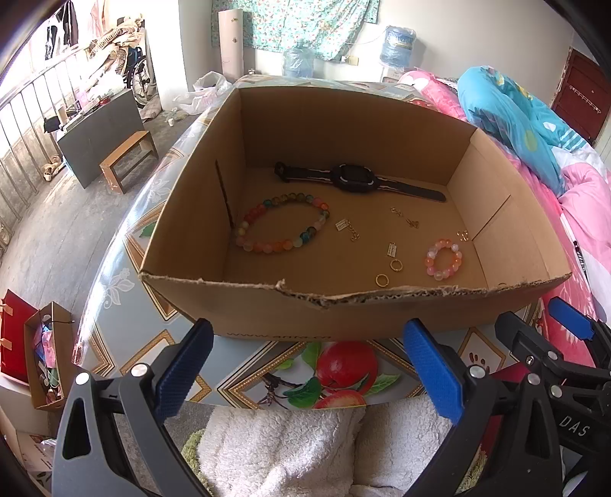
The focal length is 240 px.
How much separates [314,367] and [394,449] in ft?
0.484

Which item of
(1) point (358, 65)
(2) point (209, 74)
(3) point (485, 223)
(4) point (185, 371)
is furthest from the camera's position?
(1) point (358, 65)

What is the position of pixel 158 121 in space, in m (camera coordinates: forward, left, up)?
(1.319, 1.137, 1.056)

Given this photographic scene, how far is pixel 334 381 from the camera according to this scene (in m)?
0.170

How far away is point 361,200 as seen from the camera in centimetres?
26.8

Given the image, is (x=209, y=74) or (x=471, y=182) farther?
(x=209, y=74)

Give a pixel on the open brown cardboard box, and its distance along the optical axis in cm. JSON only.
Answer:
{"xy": [382, 310], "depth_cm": 10.5}

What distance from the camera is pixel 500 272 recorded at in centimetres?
20.0

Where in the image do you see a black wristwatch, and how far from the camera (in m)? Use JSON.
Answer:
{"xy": [357, 180], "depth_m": 0.267}

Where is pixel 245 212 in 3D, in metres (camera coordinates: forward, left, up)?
(0.246, 0.065, 0.049)

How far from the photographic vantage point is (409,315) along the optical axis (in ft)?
0.389

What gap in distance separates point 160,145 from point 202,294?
4.928 ft

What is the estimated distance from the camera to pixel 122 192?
0.889 meters

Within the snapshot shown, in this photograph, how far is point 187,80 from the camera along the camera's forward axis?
1.246 meters

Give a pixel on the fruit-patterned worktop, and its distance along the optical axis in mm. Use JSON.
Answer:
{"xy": [336, 367], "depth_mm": 174}

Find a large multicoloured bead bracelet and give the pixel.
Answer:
[283,223]

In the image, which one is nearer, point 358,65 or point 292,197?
point 292,197

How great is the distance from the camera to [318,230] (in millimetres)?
241

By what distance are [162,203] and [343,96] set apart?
0.244 m

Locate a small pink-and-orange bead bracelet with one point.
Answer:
(443,259)

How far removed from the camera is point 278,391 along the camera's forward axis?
0.536ft

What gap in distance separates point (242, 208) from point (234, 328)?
0.147m
